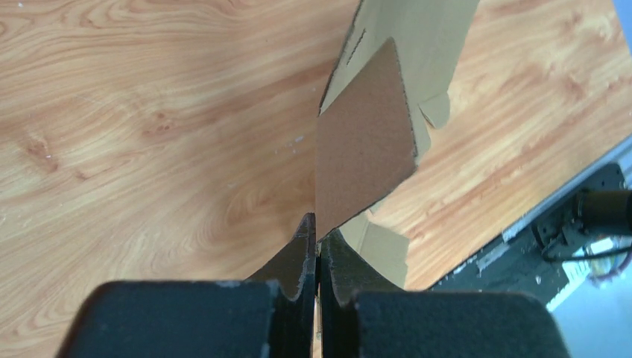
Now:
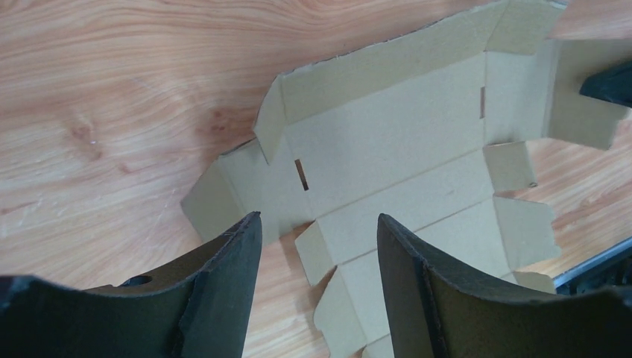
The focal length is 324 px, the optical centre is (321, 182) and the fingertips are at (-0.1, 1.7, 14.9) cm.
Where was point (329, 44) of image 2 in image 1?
[252, 42]
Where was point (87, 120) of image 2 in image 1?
[40, 137]
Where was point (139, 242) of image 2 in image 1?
[105, 241]
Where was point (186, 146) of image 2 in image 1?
[137, 148]
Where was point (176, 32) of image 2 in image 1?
[111, 51]
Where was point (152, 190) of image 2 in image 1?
[110, 192]
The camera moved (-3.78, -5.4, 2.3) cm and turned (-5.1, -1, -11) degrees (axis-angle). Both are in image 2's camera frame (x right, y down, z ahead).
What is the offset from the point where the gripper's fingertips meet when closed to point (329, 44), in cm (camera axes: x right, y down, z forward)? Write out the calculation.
Match in image 1: (252, 42)
Lens distortion: small
Without the rotation = (252, 42) rotated by (5.1, 1, 11) degrees = (287, -4)
Shift in y = -4 - 44 = -48 px
Pixels from centre = -4 - 182 = -186 px
Depth = (focal length · move down - pixels from centre · move ahead) / shift = (324 · (-5.4) - (-186) · 2.3) / (-48) = (-1749.6 - (-427.8)) / (-48) = -1321.8 / (-48) = 27.5 cm
Right of the camera = (x - centre x) · depth / focal length = (329 - 321) · 27.5 / 324 = 0.7 cm
Down from the camera = (y - centre y) · depth / focal length = (44 - 182) · 27.5 / 324 = -11.7 cm
Offset = (right, down, depth) - fingertips = (0.7, -11.7, 27.5) - (-0.1, 1.7, 14.9) = (0.8, -13.4, 12.6) cm
Between the fingers? no
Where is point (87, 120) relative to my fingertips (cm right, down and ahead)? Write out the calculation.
Match in image 1: (40, 137)
Lens distortion: small
Without the rotation = (40, 137) rotated by (5.1, 1, 11) degrees = (60, 55)
Shift in y = 55 - 120 = -65 px
Pixels from centre = 55 - 182 = -127 px
Depth = (focal length · move down - pixels from centre · move ahead) / shift = (324 · (-5.4) - (-127) · 2.3) / (-65) = (-1749.6 - (-292.1)) / (-65) = -1457.5 / (-65) = 22.4 cm
Right of the camera ≈ -16.4 cm
Down from the camera ≈ -4.3 cm
Offset = (right, down, depth) - fingertips = (-16.4, -4.3, 22.4) - (-0.1, 1.7, 14.9) = (-16.3, -6.0, 7.5) cm
Between the fingers? no
